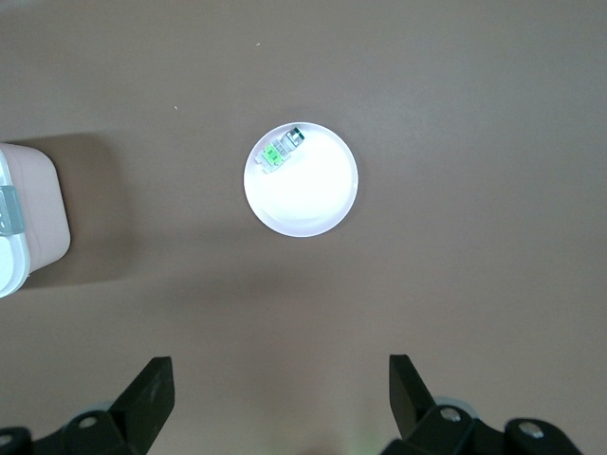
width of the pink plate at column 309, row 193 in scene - 18.6 cm.
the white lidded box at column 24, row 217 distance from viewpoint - 50.9 cm.
